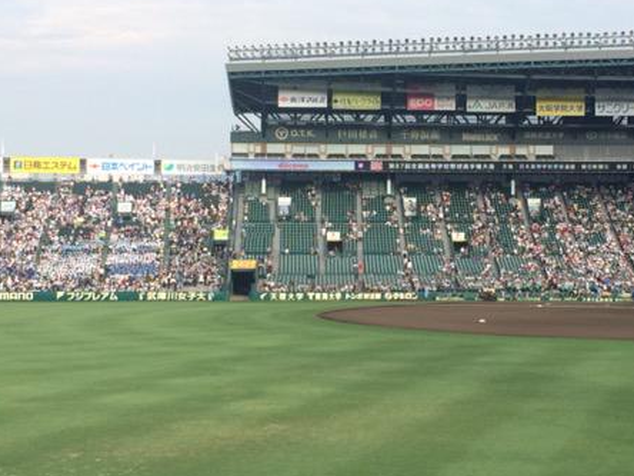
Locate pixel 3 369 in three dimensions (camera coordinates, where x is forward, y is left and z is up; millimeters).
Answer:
(38455, 11037, -4624)

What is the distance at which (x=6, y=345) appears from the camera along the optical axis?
4658cm

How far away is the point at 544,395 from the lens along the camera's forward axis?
30819 mm

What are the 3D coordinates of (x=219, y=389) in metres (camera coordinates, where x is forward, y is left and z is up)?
(33.16, 2.99, -4.69)

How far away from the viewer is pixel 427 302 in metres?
74.7

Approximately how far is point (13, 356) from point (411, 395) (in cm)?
1830

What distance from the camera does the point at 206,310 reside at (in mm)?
66795

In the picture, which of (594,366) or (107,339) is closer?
(594,366)

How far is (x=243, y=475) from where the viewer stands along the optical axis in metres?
21.8

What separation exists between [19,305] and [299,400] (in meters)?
46.7

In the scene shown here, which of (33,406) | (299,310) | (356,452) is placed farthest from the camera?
(299,310)

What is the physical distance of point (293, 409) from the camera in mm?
29261

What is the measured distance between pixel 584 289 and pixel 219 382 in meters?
49.0

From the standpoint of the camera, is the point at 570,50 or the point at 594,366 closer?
the point at 594,366

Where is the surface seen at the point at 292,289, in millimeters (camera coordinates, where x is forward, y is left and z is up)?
(79649, 1795, -3851)

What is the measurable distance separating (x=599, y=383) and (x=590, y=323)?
22735 mm

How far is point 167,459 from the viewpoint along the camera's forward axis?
924 inches

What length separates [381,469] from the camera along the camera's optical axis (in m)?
21.8

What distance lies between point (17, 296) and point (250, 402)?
52.0m

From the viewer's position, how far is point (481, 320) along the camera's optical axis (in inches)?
2260

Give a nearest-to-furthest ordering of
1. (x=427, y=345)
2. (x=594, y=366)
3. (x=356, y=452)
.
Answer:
(x=356, y=452), (x=594, y=366), (x=427, y=345)

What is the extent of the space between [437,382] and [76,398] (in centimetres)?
1114
